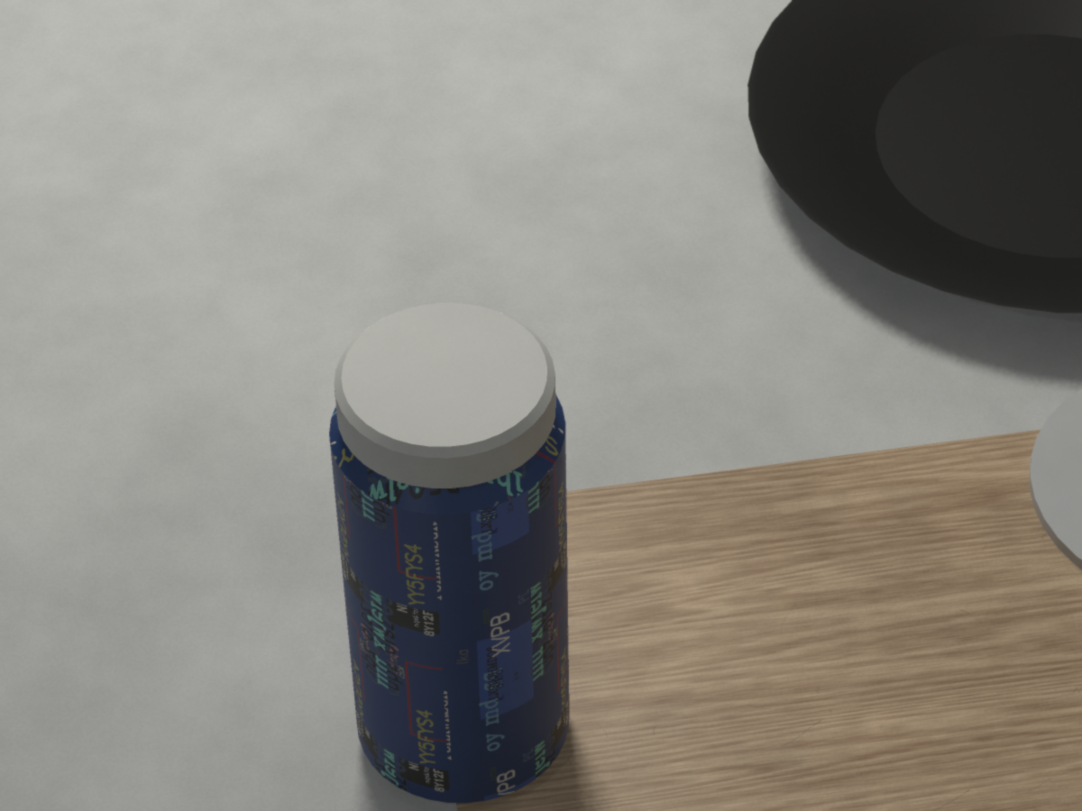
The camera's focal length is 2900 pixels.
Prompt: Has the surface at (958, 125) got more than 46 centimetres of space between it and the camera? (Y/N)
Response: Y

Prompt: Tell me: the surface at (897, 25) or the jar near (453, 550), which is nearer the camera?
Response: the jar near (453, 550)

Prompt: Is it the surface at (215, 172) or the surface at (345, 570) that's closer to the camera?
Response: the surface at (345, 570)

Prompt: How long would a straight line from the jar near (453, 550) to the surface at (345, 570) be? (Unit: centimeters) Don't use digits.
Response: five centimetres

Prompt: Depth to the surface at (333, 551), please. (Unit: centimeters) Don't use digits.
Response: eighty-nine centimetres

Prompt: Compute the depth of the surface at (989, 220) in camera coordinates. (Unit: centimeters) Don't use digits.
Response: ninety-nine centimetres

